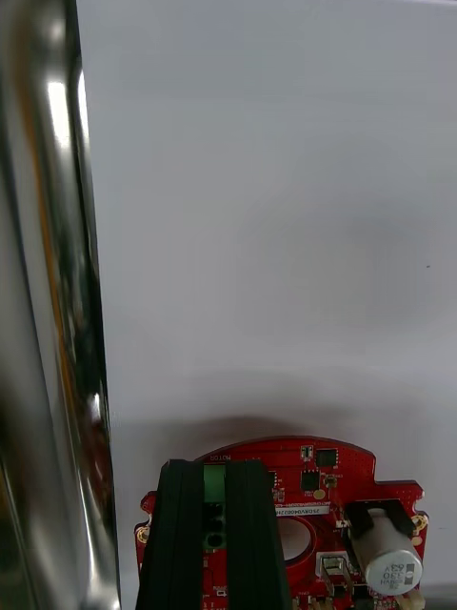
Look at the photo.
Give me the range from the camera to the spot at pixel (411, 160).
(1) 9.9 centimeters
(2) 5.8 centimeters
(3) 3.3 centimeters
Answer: (1)
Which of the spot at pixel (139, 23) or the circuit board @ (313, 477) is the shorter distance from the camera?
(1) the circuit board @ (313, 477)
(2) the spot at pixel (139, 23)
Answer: (2)
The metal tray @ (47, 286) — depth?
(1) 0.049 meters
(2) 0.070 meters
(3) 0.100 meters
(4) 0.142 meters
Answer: (3)
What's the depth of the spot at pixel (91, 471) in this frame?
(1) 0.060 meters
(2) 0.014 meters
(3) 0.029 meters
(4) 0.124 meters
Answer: (4)
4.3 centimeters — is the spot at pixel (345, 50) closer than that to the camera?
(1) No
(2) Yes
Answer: (1)
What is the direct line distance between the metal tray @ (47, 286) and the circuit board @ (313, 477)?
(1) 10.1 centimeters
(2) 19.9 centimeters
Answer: (1)
